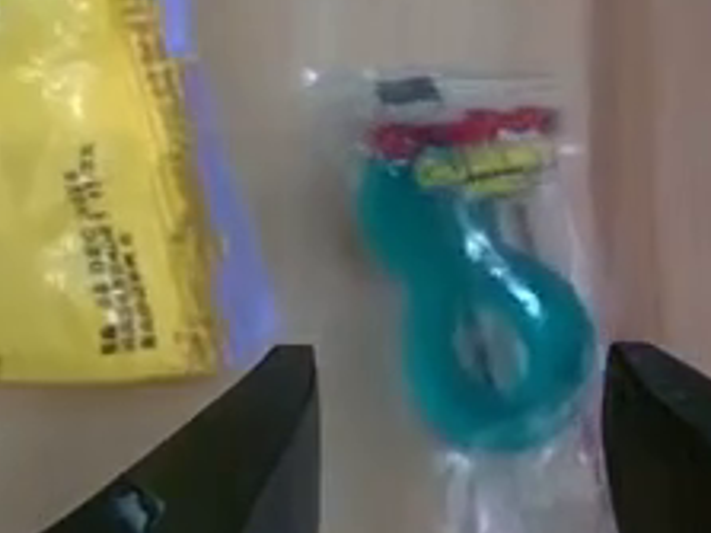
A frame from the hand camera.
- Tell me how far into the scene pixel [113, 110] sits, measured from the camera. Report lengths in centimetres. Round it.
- approximately 12 cm
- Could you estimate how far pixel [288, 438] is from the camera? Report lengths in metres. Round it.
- approximately 0.08 m
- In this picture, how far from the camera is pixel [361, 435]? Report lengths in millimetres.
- approximately 134 mm
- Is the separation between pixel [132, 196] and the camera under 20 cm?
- yes
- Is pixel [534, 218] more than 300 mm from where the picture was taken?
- no
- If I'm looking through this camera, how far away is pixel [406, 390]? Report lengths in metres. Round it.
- approximately 0.14 m
